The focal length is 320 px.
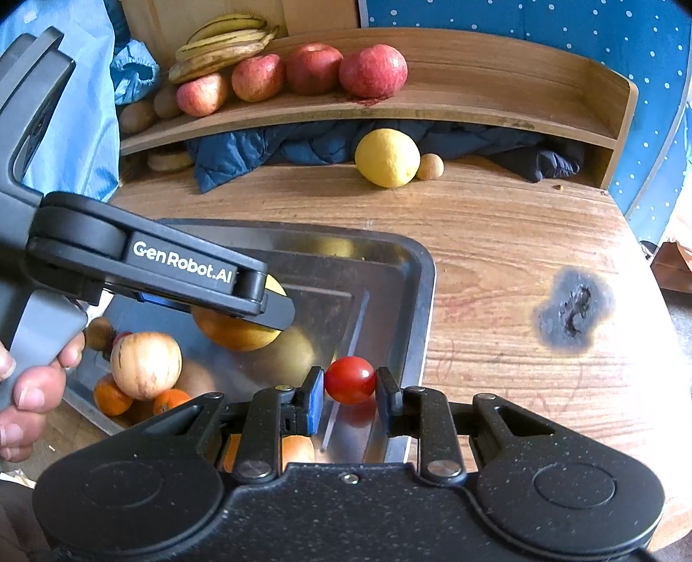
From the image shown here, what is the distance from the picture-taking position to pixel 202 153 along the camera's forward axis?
0.325 metres

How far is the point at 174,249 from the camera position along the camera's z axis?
3.54 inches

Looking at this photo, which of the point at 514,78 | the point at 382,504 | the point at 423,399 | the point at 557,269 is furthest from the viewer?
the point at 514,78

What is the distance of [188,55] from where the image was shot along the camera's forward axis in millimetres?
273

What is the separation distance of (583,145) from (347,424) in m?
0.353

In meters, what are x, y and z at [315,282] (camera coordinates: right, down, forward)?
(-0.026, -0.010, 0.230)

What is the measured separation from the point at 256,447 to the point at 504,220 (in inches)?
10.32

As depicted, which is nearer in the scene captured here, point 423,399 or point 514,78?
point 423,399

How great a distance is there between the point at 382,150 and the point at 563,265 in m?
0.178

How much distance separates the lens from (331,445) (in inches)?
6.39

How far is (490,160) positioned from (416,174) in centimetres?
9.7

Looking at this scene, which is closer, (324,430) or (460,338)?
(324,430)

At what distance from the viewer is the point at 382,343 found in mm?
197

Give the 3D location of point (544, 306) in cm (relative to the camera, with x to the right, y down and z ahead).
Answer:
(13.5, 0.7, 19.7)

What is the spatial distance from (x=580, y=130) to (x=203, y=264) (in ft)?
1.128

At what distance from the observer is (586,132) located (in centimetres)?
22.7

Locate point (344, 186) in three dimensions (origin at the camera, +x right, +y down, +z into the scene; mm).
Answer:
(-6, -106, 300)

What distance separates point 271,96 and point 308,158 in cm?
9.9

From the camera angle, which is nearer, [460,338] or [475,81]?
[460,338]

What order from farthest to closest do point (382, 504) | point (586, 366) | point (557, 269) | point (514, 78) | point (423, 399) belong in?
point (514, 78) → point (557, 269) → point (586, 366) → point (423, 399) → point (382, 504)

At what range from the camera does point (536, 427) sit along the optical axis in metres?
0.069

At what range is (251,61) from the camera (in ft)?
0.903

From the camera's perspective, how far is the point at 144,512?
0.120 ft
